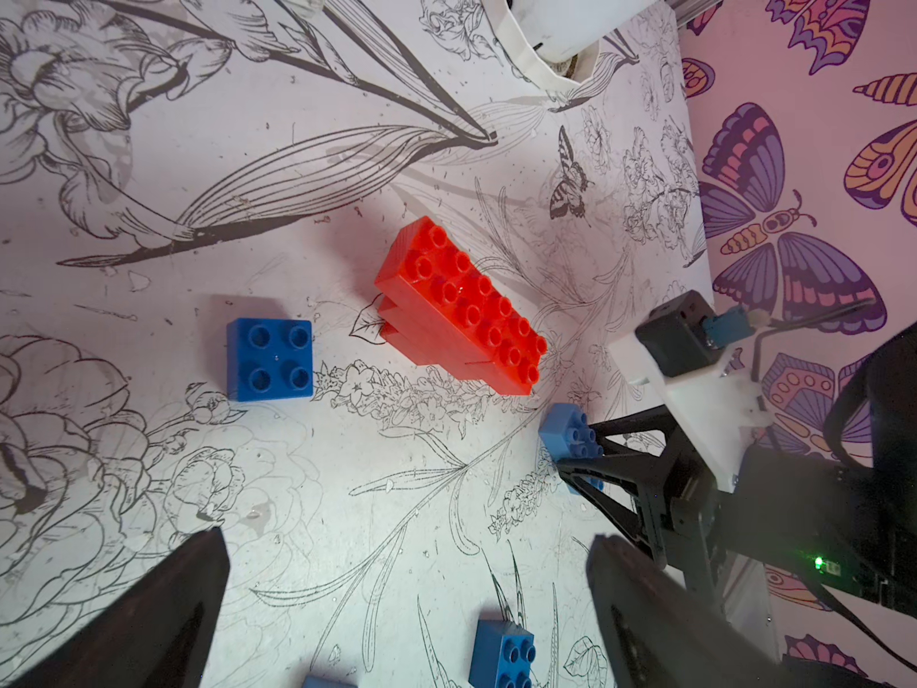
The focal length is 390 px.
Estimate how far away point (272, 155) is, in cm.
18.8
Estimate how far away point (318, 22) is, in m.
0.21
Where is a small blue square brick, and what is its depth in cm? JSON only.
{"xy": [567, 436], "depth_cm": 28.3}
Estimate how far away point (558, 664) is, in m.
0.28
